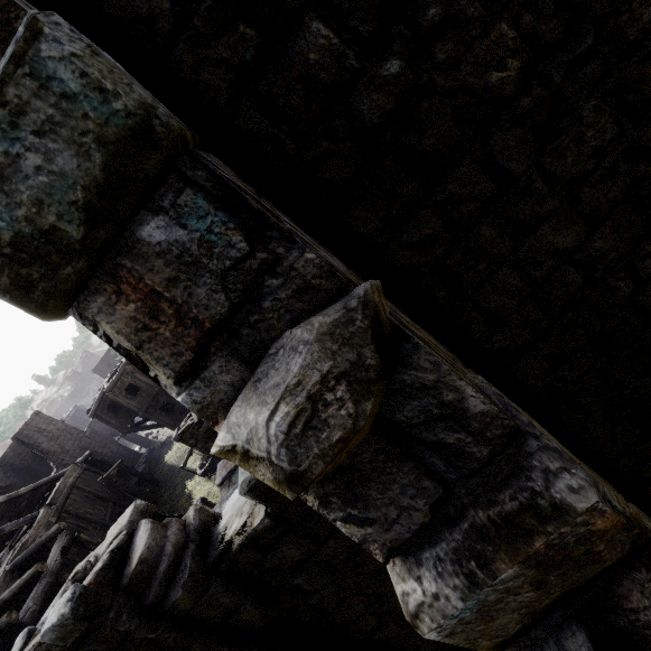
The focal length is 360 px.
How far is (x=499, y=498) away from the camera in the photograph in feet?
4.16

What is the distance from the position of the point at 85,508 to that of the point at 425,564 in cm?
2610

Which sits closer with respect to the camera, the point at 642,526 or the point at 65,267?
the point at 65,267

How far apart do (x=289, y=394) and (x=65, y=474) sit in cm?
2820

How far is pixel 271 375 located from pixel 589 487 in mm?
1045

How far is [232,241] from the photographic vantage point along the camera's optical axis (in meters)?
1.21

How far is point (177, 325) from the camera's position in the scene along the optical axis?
50.0 inches

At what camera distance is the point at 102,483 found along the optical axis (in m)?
19.7

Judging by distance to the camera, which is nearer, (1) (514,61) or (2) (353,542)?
(1) (514,61)

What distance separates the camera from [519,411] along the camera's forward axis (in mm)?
1430

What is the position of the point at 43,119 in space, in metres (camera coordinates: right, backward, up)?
(-0.82, -1.01, 0.60)

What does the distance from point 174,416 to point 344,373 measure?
29.3 metres

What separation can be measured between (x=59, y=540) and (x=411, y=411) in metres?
19.8

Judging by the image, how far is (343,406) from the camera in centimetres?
104

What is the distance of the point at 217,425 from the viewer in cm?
133

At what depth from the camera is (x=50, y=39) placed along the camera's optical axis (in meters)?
0.95

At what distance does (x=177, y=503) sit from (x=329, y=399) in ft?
85.6

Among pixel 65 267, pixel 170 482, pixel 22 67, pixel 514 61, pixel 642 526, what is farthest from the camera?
pixel 170 482

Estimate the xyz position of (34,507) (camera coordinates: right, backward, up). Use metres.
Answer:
(-18.62, -23.13, -11.56)

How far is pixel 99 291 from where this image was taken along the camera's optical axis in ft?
4.16

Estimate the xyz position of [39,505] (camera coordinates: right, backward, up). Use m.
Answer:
(-17.47, -22.13, -10.99)

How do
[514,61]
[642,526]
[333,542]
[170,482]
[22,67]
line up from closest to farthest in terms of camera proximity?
[22,67]
[642,526]
[514,61]
[333,542]
[170,482]

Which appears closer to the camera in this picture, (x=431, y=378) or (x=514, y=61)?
(x=431, y=378)
